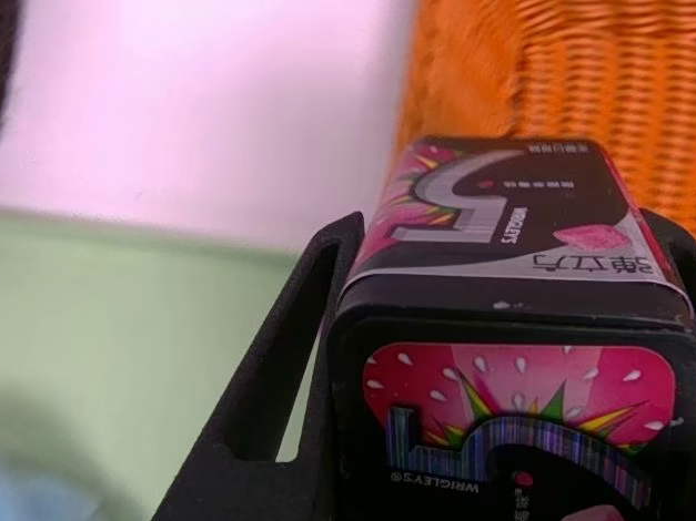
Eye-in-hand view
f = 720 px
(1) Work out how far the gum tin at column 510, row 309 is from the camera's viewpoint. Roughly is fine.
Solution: Roughly 3 in.
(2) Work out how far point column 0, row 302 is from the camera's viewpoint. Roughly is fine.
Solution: Roughly 15 in.
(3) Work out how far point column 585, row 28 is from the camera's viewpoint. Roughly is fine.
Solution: Roughly 14 in.
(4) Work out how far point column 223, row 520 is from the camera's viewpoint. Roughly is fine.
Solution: Roughly 3 in.
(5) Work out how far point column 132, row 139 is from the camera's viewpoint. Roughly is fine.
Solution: Roughly 16 in.
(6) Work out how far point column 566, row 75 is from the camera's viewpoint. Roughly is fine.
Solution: Roughly 14 in.
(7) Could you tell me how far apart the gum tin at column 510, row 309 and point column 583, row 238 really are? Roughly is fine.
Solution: They're about 1 in apart.
